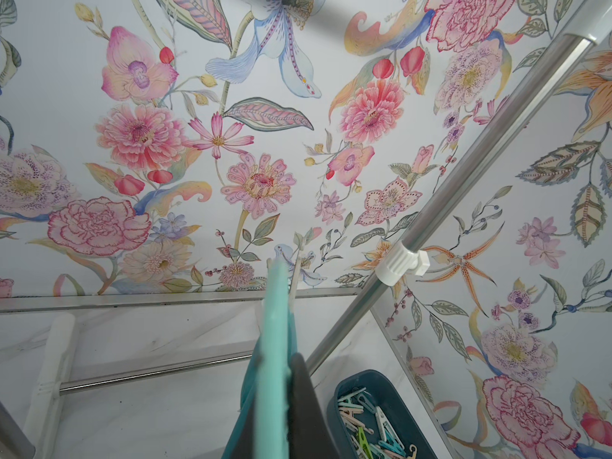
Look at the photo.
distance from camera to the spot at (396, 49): 43.7 cm
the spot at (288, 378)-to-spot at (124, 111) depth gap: 26.8 cm
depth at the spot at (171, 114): 37.2 cm
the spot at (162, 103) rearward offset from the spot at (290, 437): 29.3 cm
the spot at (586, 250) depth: 50.2 cm
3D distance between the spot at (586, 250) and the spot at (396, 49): 47.7 cm
